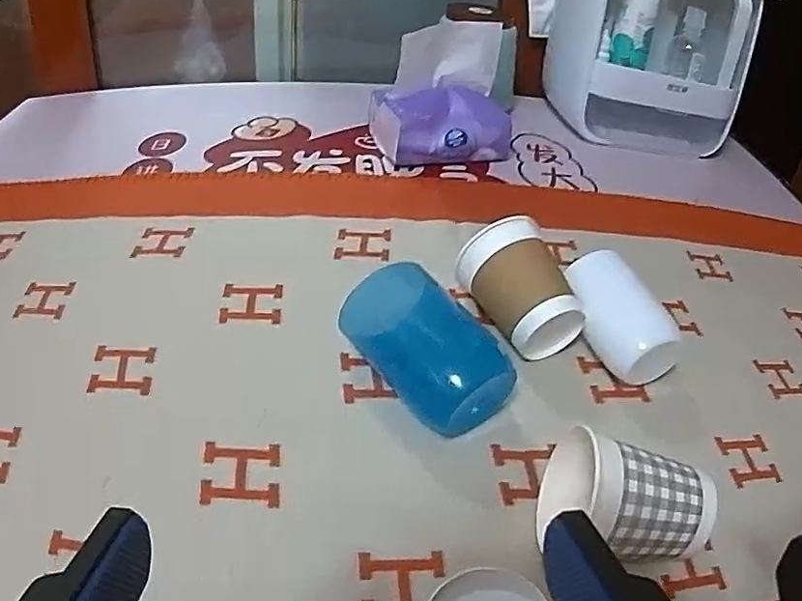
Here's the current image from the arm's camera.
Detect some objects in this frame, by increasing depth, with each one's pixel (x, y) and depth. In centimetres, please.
- checkered paper cup: [645, 503], 26.8 cm
- blue plastic cup: [442, 363], 35.0 cm
- white cup: [626, 327], 38.2 cm
- brown paper cup: [507, 268], 40.5 cm
- purple tissue pack: [443, 123], 59.7 cm

